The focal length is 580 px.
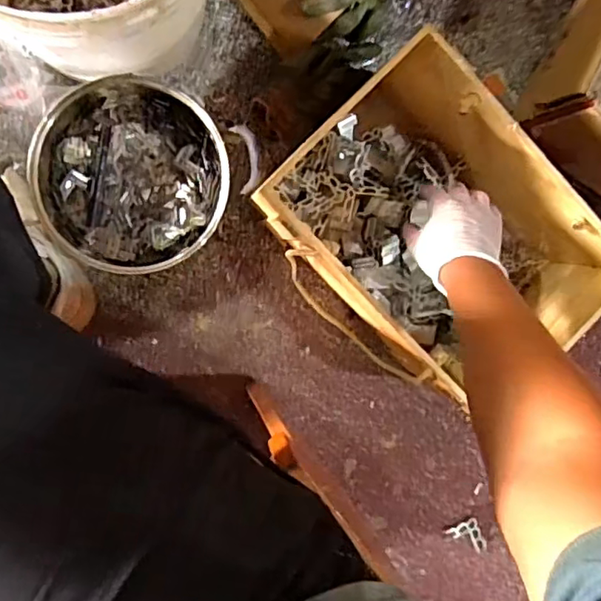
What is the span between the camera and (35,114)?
2.296 feet

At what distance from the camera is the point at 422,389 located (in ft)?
2.83

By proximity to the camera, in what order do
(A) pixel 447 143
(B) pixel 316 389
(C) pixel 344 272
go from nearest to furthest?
(C) pixel 344 272 → (A) pixel 447 143 → (B) pixel 316 389

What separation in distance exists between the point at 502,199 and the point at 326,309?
0.28m

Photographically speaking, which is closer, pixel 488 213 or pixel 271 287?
pixel 488 213

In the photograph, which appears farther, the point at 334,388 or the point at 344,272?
the point at 334,388

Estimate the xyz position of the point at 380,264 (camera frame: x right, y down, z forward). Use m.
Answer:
(0.103, -0.048, 0.756)

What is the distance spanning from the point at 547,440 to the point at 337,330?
1.558 ft

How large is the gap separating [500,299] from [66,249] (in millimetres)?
502

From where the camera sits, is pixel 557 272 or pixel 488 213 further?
pixel 557 272

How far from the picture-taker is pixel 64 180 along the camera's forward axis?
0.71 metres

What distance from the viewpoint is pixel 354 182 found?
726mm

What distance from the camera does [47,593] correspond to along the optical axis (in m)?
0.28

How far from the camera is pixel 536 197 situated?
2.230 feet

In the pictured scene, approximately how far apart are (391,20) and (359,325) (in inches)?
17.06

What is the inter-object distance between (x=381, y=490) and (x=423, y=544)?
9.5cm

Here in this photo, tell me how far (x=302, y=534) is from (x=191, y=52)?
632 mm

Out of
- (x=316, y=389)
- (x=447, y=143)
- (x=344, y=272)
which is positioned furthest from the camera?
(x=316, y=389)

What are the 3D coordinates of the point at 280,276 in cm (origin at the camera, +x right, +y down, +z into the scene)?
(-2.9, -3.5, 81.1)

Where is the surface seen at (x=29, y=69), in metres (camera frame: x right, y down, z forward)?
(-0.326, -0.277, 0.671)

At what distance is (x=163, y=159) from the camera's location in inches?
29.11

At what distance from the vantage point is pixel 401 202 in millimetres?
741

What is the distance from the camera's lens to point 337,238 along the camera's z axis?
0.78 m
